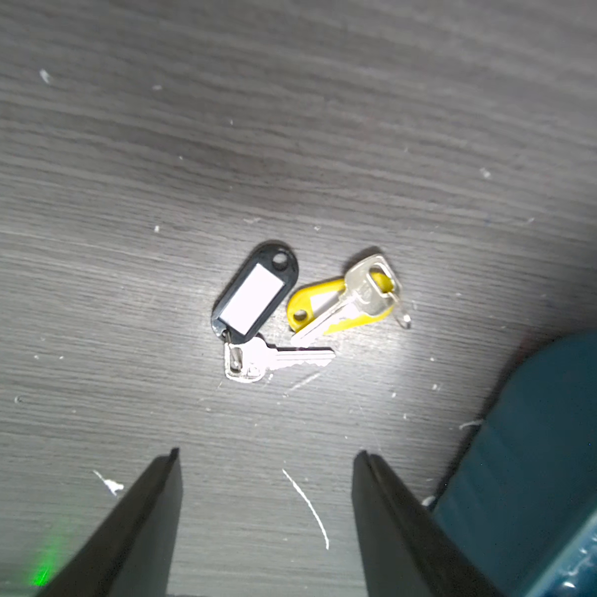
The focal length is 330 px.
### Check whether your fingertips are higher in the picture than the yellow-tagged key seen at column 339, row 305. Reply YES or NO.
NO.

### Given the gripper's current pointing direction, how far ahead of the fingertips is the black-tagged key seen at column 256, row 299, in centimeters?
Around 6.5 centimeters to go.

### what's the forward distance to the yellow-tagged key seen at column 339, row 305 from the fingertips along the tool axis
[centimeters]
Still 6.6 centimeters.

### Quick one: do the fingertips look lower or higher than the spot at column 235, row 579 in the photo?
In the photo, the fingertips appear higher than the spot at column 235, row 579.

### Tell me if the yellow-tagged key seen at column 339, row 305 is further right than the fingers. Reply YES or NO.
YES

